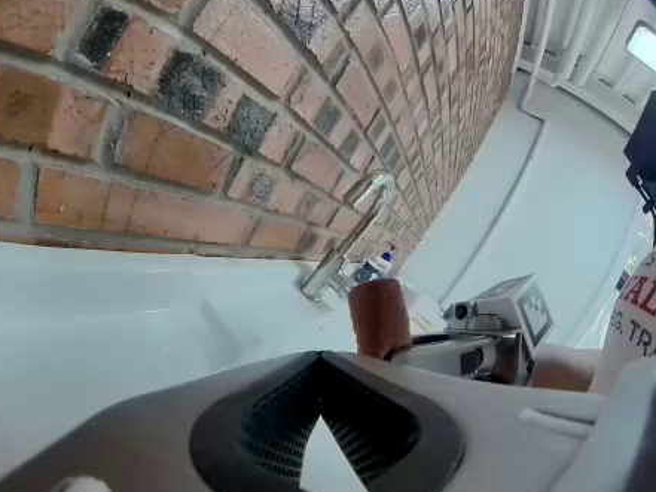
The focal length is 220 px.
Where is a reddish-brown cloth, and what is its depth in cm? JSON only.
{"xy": [377, 302], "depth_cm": 18.1}
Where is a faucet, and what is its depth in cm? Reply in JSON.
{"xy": [380, 180], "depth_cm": 29.0}
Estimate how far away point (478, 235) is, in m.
1.41
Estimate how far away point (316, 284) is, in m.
0.42
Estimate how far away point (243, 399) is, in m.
0.07
